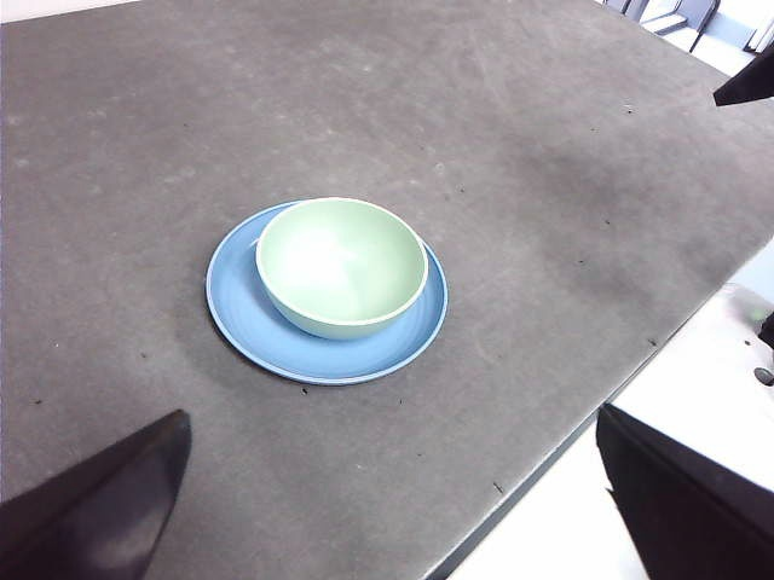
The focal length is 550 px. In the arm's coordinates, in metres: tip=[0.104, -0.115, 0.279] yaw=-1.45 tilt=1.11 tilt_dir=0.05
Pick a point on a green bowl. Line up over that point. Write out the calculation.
Green bowl: at (342, 265)
Going straight down, the gripper lands: below the image
Error right in the image ≈ -0.018 m
Error up in the image ≈ 0.292 m
Image right, in the arm's axes = (cos(yaw), sin(yaw)) = (cos(-1.45), sin(-1.45)) = (0.121, -0.993)
Image up, in the arm's axes = (-sin(yaw), cos(yaw)) = (0.993, 0.121)
Move = error right * image right + error up * image up = -0.018 * (0.121, -0.993) + 0.292 * (0.993, 0.121) = (0.288, 0.053) m
New position = tip + move = (0.104, -0.115) + (0.288, 0.053) = (0.392, -0.062) m
Length of the move = sqrt(0.288^2 + 0.053^2) = 0.293 m
Already lined up (within 0.02 m)? 0.293 >= 0.02, so no
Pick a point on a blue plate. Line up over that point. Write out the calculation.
Blue plate: at (248, 319)
Going straight down, the gripper lands: below the image
Error right in the image ≈ -0.090 m
Error up in the image ≈ 0.224 m
Image right, in the arm's axes = (cos(yaw), sin(yaw)) = (cos(-1.45), sin(-1.45)) = (0.121, -0.993)
Image up, in the arm's axes = (-sin(yaw), cos(yaw)) = (0.993, 0.121)
Move = error right * image right + error up * image up = -0.090 * (0.121, -0.993) + 0.224 * (0.993, 0.121) = (0.212, 0.116) m
New position = tip + move = (0.104, -0.115) + (0.212, 0.116) = (0.316, 0.001) m
Length of the move = sqrt(0.212^2 + 0.116^2) = 0.242 m
Already lined up (within 0.02 m)? 0.242 >= 0.02, so no
